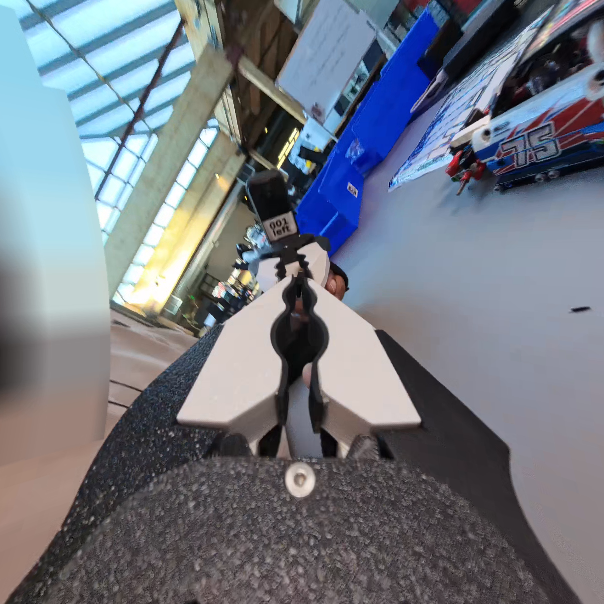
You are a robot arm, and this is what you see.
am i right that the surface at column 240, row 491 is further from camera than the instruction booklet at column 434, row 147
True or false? False.
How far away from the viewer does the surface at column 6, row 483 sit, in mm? 162 mm.
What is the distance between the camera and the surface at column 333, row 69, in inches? 99 in.
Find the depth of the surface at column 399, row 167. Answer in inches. 18 in.
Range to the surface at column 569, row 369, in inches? 4 in.
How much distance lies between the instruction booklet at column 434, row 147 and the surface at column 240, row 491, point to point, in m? 0.45 m.
